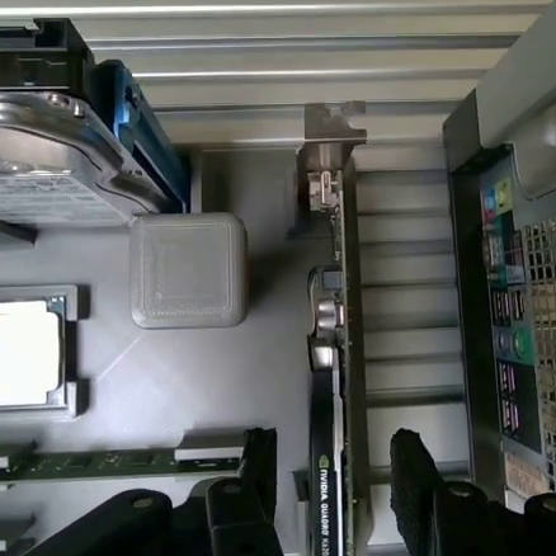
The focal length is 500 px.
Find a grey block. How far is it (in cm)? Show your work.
Pixel: (189, 272)
Opposite edges: (130, 271), (246, 271)
Span in pixels = 246 - 130 = 116 px
Actual span ~ 2.9 cm
Distance = focal length * actual span / span in pixels = 500 * 2.9 / 116 = 12.5 cm
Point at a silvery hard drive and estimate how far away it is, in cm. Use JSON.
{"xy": [3, 150], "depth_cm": 14.0}
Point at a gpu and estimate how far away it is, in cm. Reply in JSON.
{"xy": [326, 364], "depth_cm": 18.6}
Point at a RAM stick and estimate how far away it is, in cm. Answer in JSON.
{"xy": [67, 463], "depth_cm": 23.5}
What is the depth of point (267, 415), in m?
0.257
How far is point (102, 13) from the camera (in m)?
0.283
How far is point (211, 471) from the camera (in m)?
0.227
